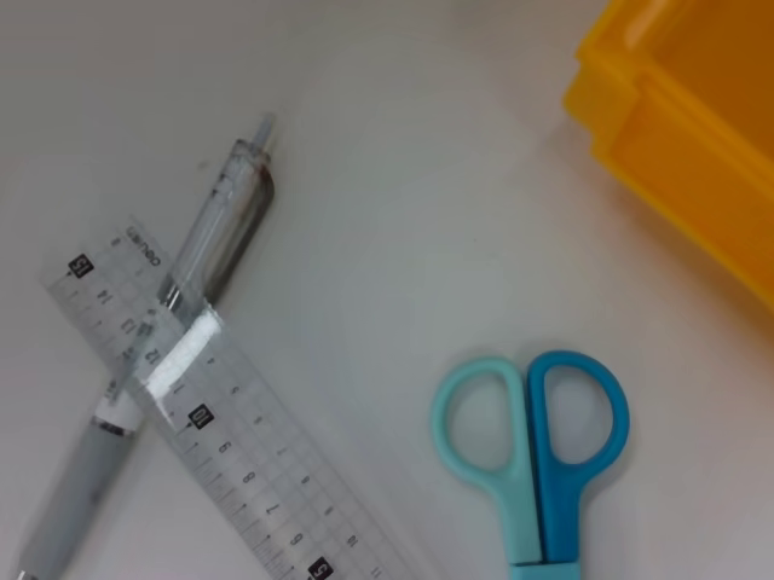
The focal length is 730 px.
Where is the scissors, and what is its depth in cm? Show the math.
Position in the image: (536, 489)
Edges: (445, 465), (610, 465)
Size in pixels = 610 - 445 = 165 px
True size ≈ 4.3 cm
Distance from the camera = focal length * true size / size in pixels = 730 * 4.3 / 165 = 19.0 cm
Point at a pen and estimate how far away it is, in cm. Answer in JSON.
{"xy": [230, 218], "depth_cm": 20.0}
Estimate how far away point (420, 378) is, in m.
0.200
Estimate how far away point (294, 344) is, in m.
0.200
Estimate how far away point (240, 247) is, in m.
0.202
